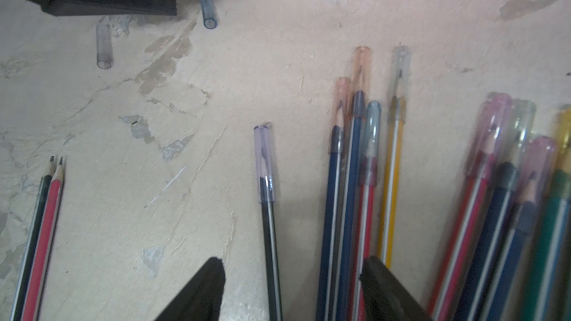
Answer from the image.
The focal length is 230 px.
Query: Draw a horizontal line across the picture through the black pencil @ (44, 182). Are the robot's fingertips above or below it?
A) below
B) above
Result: A
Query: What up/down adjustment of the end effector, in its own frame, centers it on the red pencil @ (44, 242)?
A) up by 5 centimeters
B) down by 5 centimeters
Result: B
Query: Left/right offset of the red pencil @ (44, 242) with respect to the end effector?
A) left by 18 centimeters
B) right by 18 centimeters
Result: A
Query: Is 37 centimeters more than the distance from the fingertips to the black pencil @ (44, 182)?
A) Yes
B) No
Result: A
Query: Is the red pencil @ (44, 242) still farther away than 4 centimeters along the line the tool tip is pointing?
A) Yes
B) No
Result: A
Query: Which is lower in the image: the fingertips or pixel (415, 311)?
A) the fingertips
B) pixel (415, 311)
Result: B
